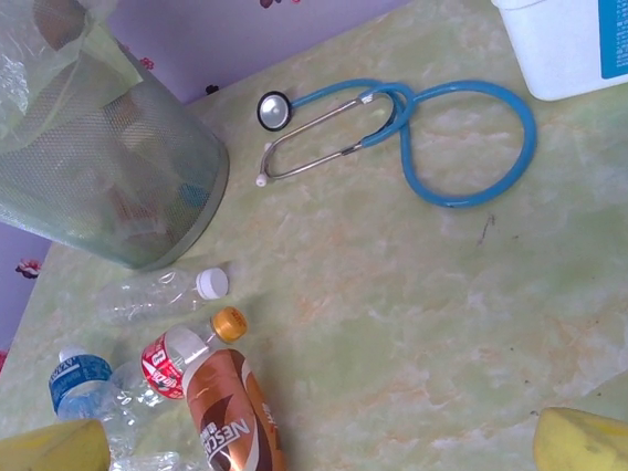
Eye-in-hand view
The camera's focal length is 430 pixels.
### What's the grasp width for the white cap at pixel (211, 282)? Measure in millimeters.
About 32 millimeters.

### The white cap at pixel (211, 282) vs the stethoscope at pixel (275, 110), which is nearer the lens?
The white cap.

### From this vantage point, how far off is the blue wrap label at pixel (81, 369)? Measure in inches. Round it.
About 18 inches.

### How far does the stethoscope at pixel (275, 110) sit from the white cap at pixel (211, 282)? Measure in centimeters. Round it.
About 22 centimeters.

